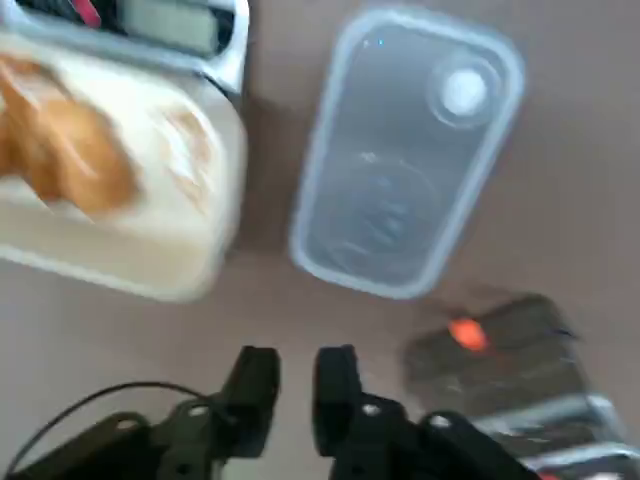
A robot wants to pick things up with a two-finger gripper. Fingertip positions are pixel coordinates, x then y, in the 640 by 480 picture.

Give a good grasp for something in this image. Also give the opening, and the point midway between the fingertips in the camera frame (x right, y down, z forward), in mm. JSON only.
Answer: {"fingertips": [[448, 331], [485, 305]], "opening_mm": 37, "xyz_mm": [113, 59, 305]}

